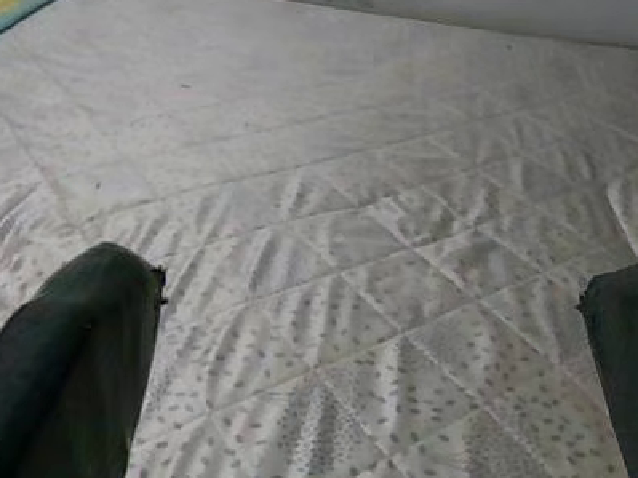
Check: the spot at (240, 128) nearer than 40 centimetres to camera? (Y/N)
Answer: N.
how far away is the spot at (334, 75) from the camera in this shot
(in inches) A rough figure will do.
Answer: 40 inches.
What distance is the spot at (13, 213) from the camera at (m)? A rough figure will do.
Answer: 0.68 metres.
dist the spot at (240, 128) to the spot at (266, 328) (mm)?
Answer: 363 millimetres.
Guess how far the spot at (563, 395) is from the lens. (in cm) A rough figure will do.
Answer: 55 centimetres.
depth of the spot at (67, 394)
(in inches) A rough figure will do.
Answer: 3 inches.
